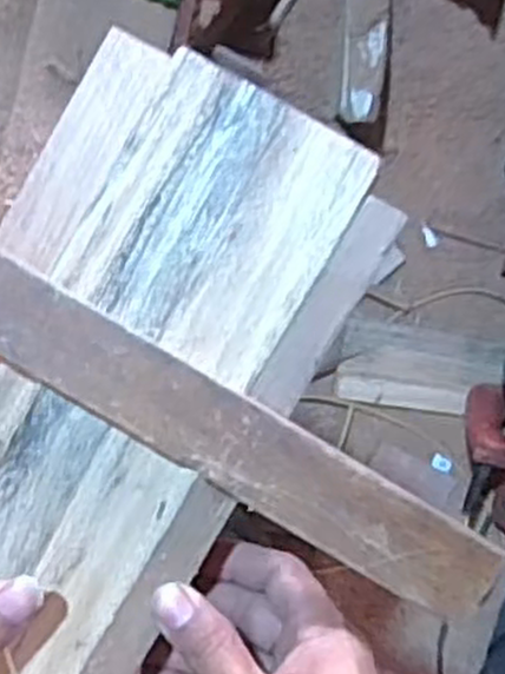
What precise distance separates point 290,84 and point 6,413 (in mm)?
788

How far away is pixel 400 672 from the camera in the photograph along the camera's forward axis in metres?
1.204

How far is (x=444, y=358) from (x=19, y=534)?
905 mm

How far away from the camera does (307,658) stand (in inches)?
14.76

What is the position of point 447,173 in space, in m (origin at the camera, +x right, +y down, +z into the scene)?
(0.239, -0.203, 1.194)

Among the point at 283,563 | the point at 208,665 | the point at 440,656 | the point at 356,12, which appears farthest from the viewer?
the point at 440,656

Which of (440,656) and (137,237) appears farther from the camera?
(440,656)

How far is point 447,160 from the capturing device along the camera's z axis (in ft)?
3.885

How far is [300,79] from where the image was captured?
3.595 ft

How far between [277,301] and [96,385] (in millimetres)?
85

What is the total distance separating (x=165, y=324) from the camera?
1.291 feet

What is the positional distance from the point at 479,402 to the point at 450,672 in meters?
0.359

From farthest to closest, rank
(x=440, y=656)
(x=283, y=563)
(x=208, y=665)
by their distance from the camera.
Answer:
(x=440, y=656)
(x=283, y=563)
(x=208, y=665)

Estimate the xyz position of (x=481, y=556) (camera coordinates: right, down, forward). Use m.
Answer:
(0.091, 0.089, 0.381)

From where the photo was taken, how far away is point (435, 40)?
1.108 meters

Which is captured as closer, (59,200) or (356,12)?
(59,200)

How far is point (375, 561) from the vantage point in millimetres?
380

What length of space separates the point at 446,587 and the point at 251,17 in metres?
0.848

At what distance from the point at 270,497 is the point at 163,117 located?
17.1 cm

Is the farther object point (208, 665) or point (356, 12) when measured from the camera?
point (356, 12)

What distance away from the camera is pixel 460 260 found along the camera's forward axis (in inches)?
48.09

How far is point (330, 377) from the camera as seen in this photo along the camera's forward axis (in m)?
1.219

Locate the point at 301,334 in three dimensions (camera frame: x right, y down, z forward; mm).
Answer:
(20, -1, 393)
